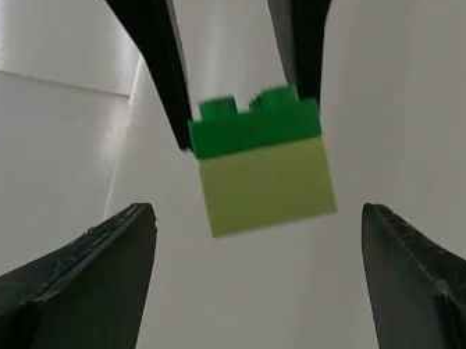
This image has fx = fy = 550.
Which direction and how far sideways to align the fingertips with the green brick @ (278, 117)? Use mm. About 7mm to the right, I think.
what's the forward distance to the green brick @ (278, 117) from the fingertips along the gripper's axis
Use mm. 12mm from the fingertips.
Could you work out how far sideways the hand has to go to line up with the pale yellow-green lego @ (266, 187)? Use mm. Approximately 4mm to the right.
